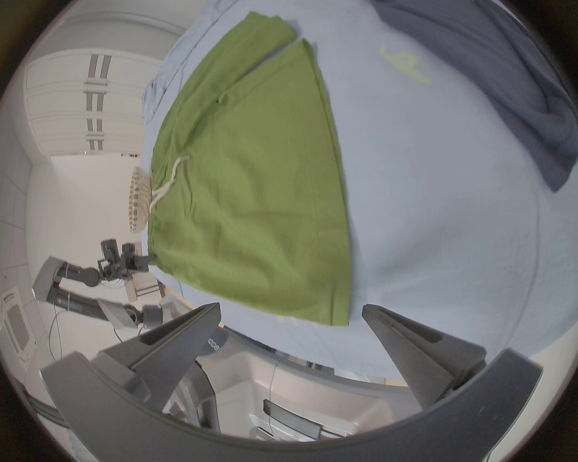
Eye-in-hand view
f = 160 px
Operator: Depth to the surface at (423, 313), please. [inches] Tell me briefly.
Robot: About 3.0 inches from the camera.
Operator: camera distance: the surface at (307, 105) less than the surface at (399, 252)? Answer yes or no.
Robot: no
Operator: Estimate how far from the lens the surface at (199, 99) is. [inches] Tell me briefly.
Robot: 6.1 inches or so.
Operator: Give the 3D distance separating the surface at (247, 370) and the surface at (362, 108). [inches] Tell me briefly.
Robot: The distance is about 12.3 inches.
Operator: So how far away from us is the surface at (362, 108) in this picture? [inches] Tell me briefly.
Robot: I'd say 3.3 inches.
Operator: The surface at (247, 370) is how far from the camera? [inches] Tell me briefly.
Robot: 6.7 inches or so.
